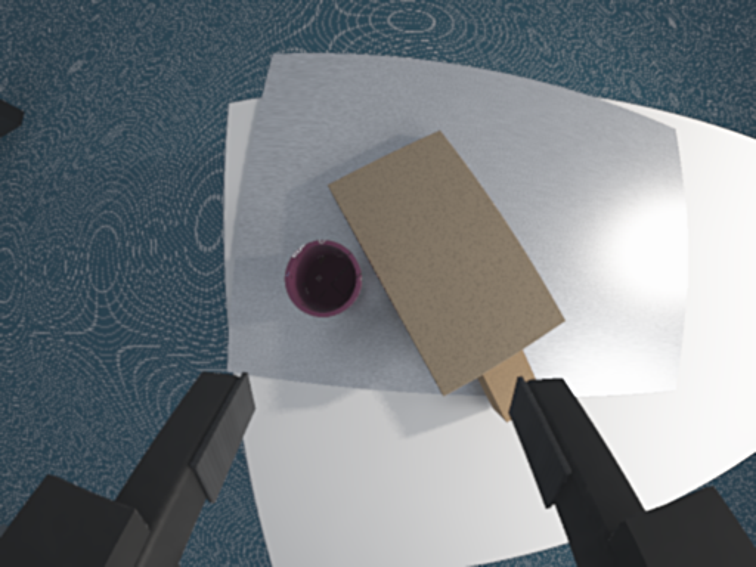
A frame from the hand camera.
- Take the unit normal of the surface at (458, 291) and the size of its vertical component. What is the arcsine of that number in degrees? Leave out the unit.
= 78
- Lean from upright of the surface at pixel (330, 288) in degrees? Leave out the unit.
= 90
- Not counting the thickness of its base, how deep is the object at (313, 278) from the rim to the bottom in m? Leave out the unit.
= 0.05
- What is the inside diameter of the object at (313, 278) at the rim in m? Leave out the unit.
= 0.05
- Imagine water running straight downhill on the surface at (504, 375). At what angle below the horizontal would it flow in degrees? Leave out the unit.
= 0
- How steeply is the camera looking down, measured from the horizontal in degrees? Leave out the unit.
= 89
